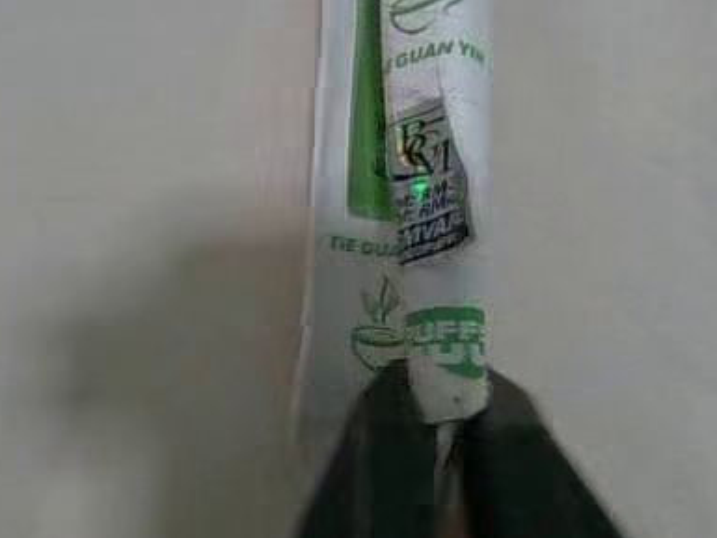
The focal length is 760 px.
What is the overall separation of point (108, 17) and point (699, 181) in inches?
4.06

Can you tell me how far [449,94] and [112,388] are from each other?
64 millimetres

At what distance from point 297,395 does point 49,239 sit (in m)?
0.05

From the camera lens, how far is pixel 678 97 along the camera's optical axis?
133mm

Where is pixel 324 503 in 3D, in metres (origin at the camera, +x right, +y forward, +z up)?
(-0.003, 0.071, -0.022)

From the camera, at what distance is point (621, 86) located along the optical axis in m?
0.13

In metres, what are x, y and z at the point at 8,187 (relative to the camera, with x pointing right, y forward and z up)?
(-0.055, 0.120, 0.013)

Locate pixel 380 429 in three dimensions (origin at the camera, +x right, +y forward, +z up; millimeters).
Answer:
(2, 75, -16)

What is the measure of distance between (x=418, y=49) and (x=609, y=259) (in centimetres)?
4.3

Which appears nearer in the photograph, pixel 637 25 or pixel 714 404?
pixel 714 404

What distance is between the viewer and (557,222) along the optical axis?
0.12m

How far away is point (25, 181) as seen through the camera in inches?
4.74

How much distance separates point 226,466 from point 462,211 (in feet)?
0.16

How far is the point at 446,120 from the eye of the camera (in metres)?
0.10

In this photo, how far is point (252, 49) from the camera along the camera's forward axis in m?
0.13

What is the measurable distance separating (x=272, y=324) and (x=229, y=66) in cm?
4.5

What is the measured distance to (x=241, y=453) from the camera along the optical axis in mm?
106

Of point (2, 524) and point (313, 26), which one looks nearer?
point (2, 524)

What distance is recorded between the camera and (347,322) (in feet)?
0.36

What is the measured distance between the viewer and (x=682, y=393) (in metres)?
0.11

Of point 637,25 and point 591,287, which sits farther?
point 637,25
